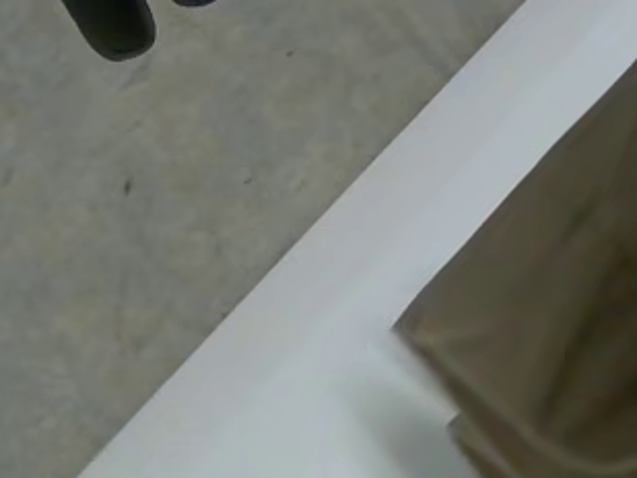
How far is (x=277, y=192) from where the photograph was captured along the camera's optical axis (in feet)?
1.743

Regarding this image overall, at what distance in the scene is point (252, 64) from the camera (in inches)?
20.51

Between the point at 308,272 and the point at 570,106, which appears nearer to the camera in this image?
the point at 570,106

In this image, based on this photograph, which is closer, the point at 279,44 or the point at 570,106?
the point at 570,106

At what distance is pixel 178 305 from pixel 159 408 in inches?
2.76

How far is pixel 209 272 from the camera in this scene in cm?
52.7

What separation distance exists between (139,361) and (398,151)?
0.208 metres

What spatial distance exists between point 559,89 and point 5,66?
1.036ft

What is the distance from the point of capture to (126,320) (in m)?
0.519

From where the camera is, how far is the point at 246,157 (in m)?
0.525

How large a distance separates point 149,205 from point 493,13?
265 millimetres

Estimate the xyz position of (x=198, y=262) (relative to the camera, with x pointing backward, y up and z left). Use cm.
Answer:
(-52.5, -1.5, 7.3)

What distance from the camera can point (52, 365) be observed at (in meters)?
0.513

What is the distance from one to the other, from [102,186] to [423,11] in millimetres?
236

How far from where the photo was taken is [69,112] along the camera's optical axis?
50.1 centimetres

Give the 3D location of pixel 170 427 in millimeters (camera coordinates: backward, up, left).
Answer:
(-438, -99, 76)

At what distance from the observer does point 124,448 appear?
1.577 feet

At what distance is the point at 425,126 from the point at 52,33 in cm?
22.5

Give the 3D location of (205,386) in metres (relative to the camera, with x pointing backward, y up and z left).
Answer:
(-0.448, -0.079, 0.059)

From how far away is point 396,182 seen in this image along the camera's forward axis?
45.8 centimetres
